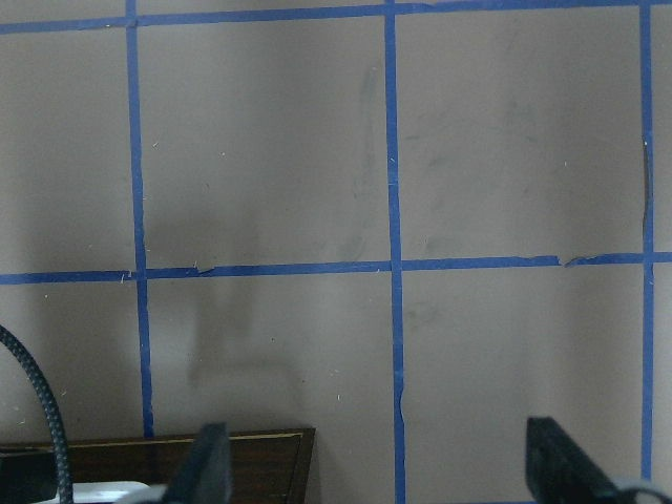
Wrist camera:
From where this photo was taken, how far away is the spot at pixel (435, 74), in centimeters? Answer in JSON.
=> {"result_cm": 45.4}
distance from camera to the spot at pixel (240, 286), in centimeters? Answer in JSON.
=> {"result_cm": 46.8}
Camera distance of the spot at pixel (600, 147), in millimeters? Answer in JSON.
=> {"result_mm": 455}
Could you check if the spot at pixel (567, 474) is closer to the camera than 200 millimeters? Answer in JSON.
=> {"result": true}
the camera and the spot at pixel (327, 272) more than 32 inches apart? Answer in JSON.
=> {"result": false}
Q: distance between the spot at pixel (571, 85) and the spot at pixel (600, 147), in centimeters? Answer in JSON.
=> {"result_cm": 6.3}
